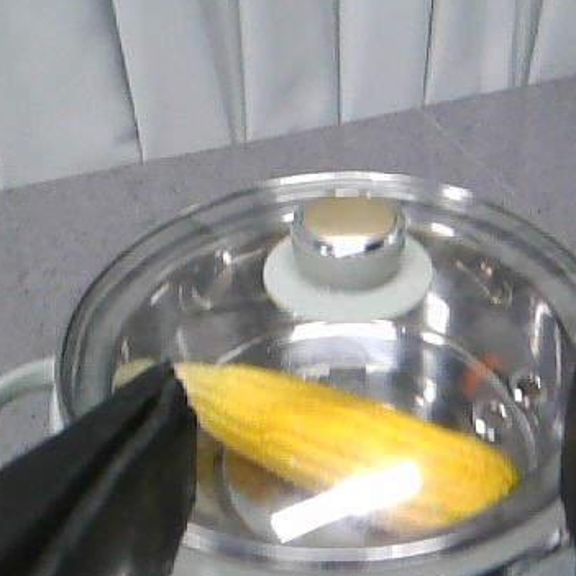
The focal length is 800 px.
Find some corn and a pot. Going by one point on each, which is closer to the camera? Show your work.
Corn: at (319, 435), depth ~ 35.7 cm
Pot: at (399, 291), depth ~ 32.2 cm
Depths: 32.2 < 35.7
Closer to the camera: pot
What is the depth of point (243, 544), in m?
0.26
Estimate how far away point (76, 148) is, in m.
0.68
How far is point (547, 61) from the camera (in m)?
0.87
